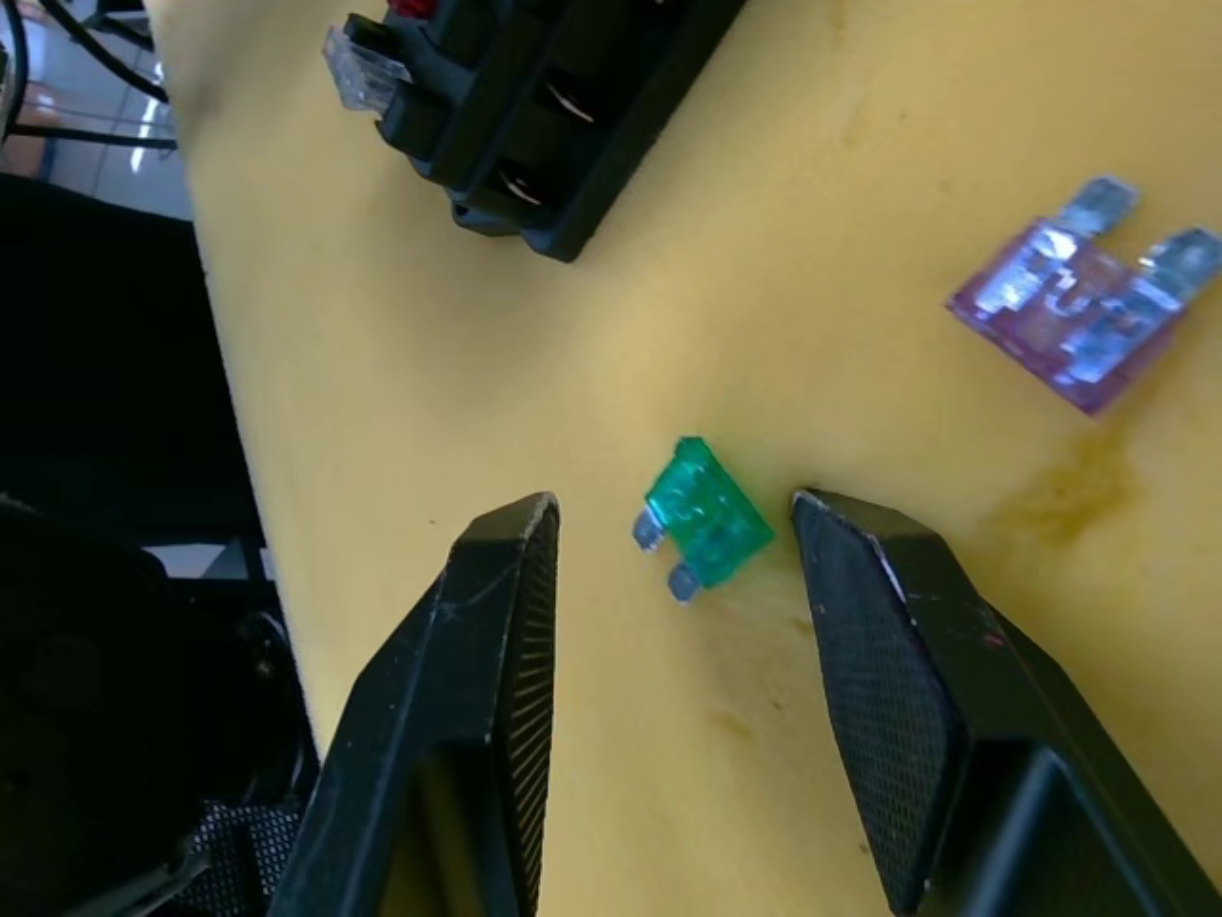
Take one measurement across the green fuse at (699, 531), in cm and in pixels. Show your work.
True size ≈ 1.8 cm
Opposite edges: (656, 476), (734, 575)
Size in the image = √((734 - 656)² + (575 - 476)²) = 126 px
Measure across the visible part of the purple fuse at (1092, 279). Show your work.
True size ≈ 1.7 cm
Opposite edges: (1028, 228), (1167, 339)
Size in the image = √((1167 - 1028)² + (339 - 228)²) = 178 px
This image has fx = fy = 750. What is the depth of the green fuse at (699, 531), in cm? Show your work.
Depth = focal length · true size / size in the image = 750 · 1.8 / 126 = 10.7 cm
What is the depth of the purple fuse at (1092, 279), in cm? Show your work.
Depth = focal length · true size / size in the image = 750 · 1.7 / 178 = 7.2 cm
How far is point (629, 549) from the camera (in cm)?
11.6
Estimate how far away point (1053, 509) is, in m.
0.078
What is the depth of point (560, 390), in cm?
13.0
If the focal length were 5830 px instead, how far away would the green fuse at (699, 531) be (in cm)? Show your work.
Depth = focal length · true size / size in the image = 5830 · 1.8 / 126 = 83.3 cm
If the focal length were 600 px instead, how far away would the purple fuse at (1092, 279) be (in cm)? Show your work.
Depth = focal length · true size / size in the image = 600 · 1.7 / 178 = 5.7 cm
